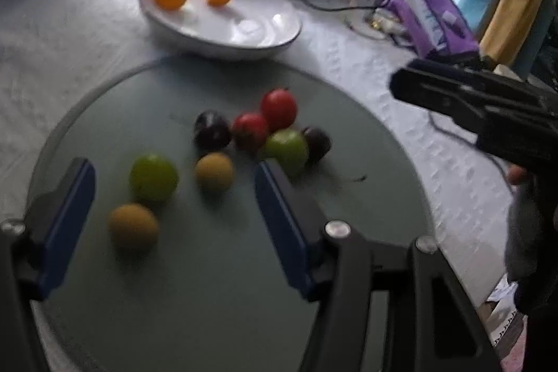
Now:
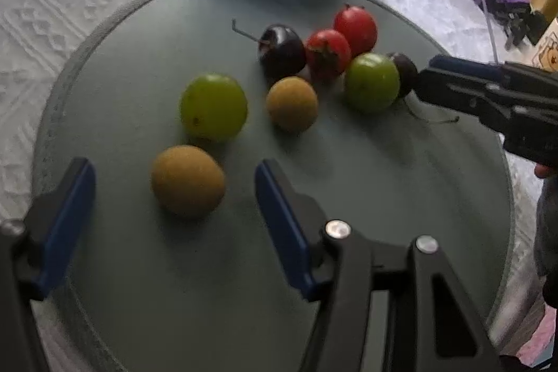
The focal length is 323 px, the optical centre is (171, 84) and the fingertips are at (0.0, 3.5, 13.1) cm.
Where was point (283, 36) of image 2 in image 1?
[212, 120]
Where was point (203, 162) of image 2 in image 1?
[143, 216]
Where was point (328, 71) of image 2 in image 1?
[249, 145]
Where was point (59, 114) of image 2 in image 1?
[43, 178]
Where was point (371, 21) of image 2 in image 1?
[291, 101]
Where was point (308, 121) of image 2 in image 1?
[226, 187]
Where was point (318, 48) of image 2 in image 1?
[239, 129]
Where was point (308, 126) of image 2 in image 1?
[226, 190]
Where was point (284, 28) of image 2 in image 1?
[214, 113]
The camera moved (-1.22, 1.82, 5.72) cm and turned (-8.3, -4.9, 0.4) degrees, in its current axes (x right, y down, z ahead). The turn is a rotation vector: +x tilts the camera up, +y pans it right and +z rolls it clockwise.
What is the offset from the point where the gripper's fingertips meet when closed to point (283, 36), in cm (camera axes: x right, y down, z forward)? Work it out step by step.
Same point in image 1: (212, 120)
Lens distortion: too large to triangulate
Estimated depth ≈ 15.8 cm
Right of the camera ≈ 5.7 cm
Down from the camera ≈ -2.5 cm
Offset = (right, down, depth) - fingertips = (5.7, -2.5, 15.8) - (0.0, 3.5, 13.1) = (5.7, -6.0, 2.7) cm
Would the fingertips close on that exact spot? no
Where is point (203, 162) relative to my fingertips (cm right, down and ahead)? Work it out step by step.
Same point in image 1: (143, 216)
Lens distortion: too large to triangulate
Estimated depth ≈ 11.1 cm
Right of the camera = (x - centre x) · depth / focal length = (203 - 171) · 11.1 / 323 = 1.1 cm
Down from the camera = (y - centre y) · depth / focal length = (162 - 84) · 11.1 / 323 = 2.7 cm
Offset = (right, down, depth) - fingertips = (1.1, 2.7, 11.1) - (0.0, 3.5, 13.1) = (1.1, -0.8, -2.0) cm
Would the fingertips close on that exact spot? maybe
